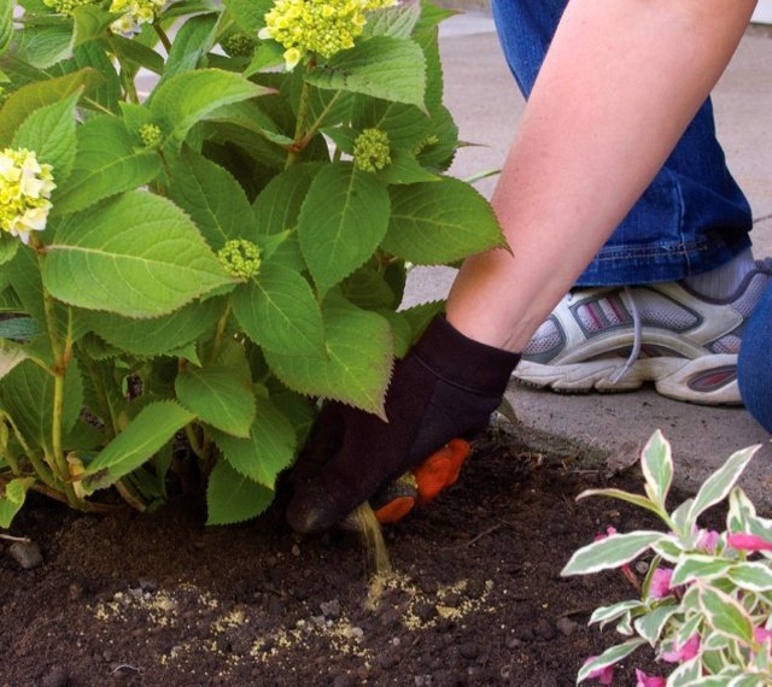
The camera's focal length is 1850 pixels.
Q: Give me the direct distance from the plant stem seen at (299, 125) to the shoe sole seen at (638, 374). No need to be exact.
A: 0.6 m
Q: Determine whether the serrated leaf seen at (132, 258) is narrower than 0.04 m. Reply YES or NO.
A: NO
